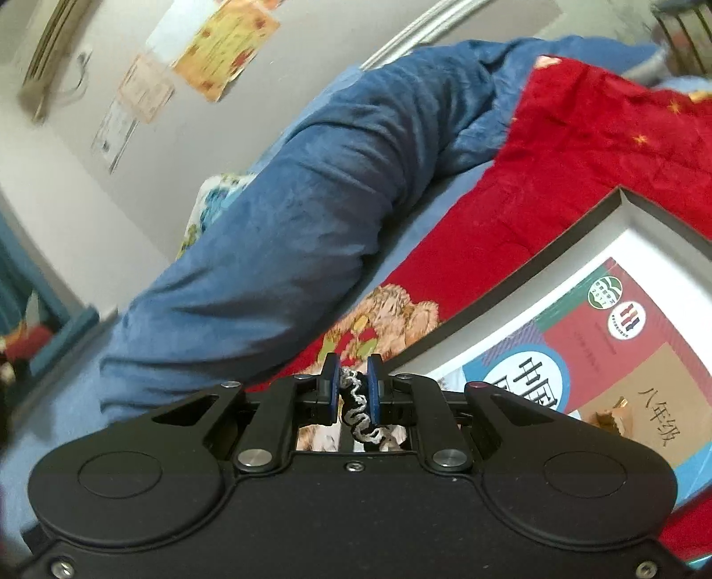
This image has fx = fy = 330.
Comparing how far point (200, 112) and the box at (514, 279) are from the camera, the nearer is the box at (514, 279).
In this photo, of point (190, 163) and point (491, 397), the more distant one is point (190, 163).
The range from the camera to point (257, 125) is one hundred four centimetres.
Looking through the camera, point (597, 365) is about seventeen centimetres away.
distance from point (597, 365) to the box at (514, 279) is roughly ten centimetres
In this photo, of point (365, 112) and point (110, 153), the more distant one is point (110, 153).
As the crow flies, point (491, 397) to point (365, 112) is fifty-six centimetres.
